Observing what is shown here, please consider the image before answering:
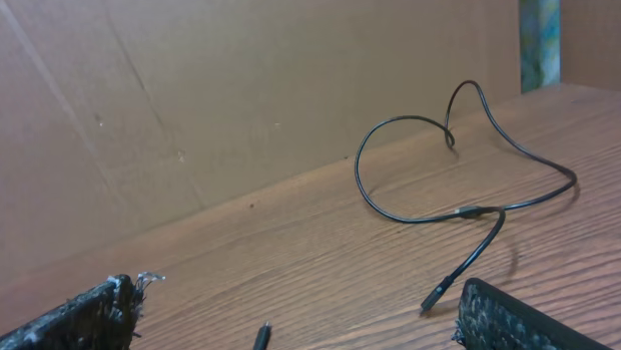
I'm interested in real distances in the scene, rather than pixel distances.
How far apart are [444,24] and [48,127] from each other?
0.720 meters

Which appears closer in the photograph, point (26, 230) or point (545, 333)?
point (545, 333)

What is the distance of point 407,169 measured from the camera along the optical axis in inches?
20.59

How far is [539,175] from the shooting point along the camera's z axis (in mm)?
409

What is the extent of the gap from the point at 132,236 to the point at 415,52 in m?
0.645

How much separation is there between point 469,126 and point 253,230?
419mm

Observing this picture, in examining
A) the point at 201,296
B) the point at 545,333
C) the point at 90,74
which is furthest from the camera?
the point at 90,74

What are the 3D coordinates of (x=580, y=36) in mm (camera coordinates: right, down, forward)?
(467, -239, 567)

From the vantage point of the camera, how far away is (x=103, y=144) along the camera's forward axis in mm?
578

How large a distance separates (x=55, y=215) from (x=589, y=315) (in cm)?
79.3

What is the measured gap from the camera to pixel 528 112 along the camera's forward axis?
56.4 cm

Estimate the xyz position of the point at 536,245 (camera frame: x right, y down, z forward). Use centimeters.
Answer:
(21.9, 6.8, 31.7)

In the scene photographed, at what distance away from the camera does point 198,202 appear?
639mm

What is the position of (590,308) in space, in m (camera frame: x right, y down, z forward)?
(0.214, 0.102, 0.251)

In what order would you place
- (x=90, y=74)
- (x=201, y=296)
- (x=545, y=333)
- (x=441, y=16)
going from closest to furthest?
(x=545, y=333) < (x=201, y=296) < (x=90, y=74) < (x=441, y=16)

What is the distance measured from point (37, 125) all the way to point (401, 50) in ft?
2.147

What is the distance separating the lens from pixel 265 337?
0.315 m

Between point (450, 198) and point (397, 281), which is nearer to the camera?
point (397, 281)

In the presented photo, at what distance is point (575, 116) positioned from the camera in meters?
0.502

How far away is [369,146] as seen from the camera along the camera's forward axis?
639 mm

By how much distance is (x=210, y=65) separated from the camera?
0.552 metres

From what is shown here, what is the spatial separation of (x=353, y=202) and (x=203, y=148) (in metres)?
0.300

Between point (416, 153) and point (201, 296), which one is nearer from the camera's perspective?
point (201, 296)
